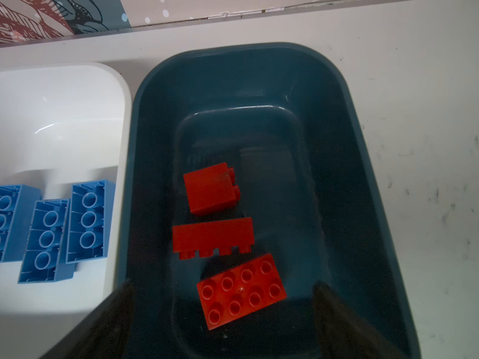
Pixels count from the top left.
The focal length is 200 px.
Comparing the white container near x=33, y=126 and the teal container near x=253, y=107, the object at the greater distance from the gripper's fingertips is the white container.
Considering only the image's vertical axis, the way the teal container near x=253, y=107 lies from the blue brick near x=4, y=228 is up.
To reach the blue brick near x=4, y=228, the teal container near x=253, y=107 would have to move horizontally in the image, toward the left.
